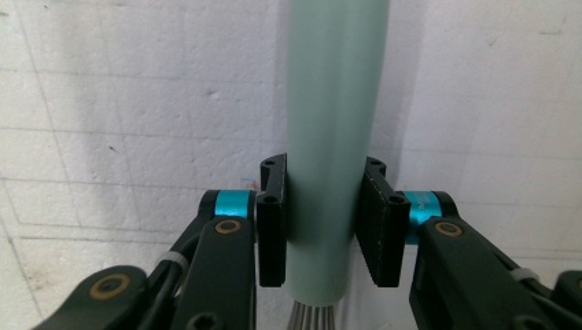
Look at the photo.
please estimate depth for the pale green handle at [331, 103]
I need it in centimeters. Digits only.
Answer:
7.0
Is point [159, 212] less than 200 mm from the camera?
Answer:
Yes.
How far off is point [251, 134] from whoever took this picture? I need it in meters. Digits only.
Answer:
0.100
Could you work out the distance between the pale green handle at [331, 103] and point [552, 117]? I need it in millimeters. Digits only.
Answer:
82
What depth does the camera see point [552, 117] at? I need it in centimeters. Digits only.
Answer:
9.8
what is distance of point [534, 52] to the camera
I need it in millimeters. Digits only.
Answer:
90
